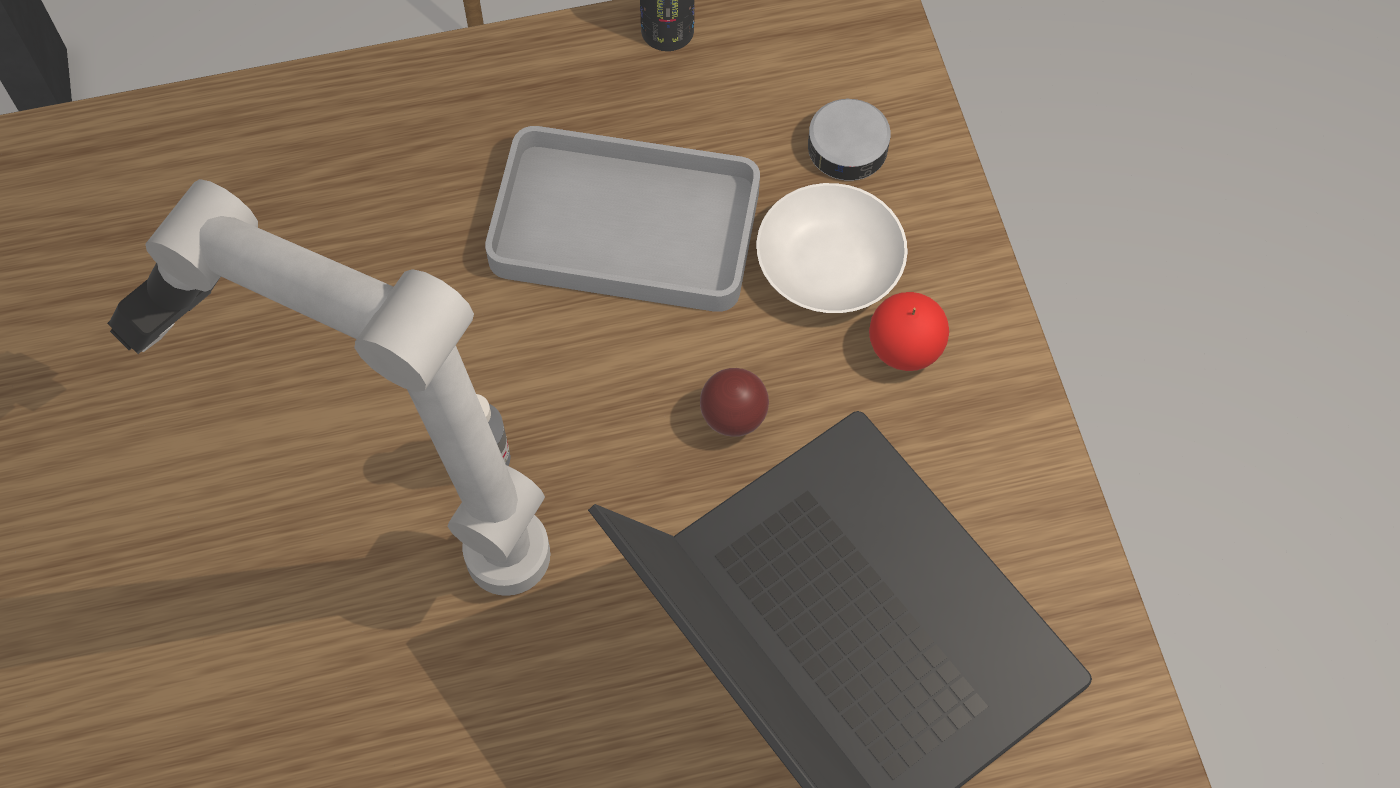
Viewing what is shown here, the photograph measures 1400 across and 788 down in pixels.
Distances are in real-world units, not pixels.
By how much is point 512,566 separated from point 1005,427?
0.499 m

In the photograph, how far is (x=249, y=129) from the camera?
184.4cm

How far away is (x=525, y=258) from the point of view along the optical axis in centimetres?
177.3

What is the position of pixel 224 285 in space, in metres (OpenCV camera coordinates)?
(-0.484, -0.110, 1.761)

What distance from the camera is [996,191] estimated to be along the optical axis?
293.7 centimetres

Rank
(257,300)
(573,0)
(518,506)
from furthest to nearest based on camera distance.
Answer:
(573,0), (257,300), (518,506)

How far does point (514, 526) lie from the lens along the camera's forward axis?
150.9 cm

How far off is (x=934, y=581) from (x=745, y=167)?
0.482 metres

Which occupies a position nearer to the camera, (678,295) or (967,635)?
(967,635)

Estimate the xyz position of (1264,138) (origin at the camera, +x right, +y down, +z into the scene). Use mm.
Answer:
(975, -441, 2987)

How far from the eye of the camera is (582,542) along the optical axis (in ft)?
5.383

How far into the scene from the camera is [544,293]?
69.24 inches

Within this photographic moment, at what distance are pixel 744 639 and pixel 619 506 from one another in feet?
0.649

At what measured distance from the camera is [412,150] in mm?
1834

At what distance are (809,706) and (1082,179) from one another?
162.9 cm

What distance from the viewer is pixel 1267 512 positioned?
268.2cm

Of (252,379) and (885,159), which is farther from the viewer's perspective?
(885,159)
